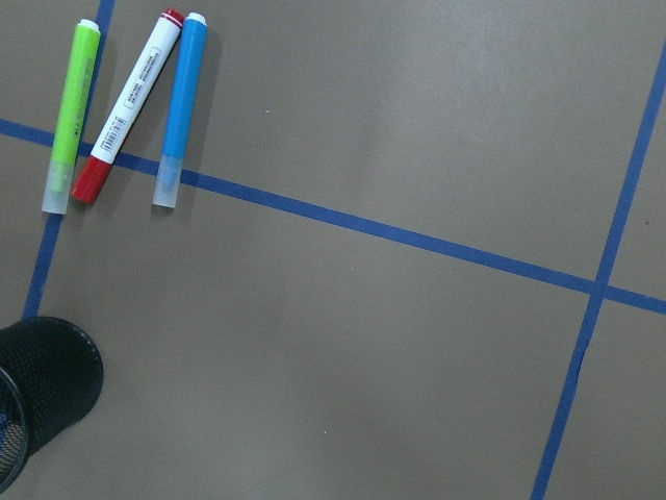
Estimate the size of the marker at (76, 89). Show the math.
Physical span: about 13.3 cm
Opposite edges: (53, 213), (89, 21)
Span in pixels = sqrt((89 - 53)^2 + (213 - 21)^2) = 195 px
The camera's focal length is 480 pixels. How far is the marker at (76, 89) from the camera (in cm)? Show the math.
Distance from the camera = focal length * physical span / span in pixels = 480 * 13.3 / 195 = 32.7 cm
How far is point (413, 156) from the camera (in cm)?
34.5
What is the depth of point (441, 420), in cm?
35.3
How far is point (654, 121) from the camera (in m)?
0.350
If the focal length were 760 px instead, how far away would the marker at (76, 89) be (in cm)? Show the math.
Distance from the camera = focal length * physical span / span in pixels = 760 * 13.3 / 195 = 51.8 cm
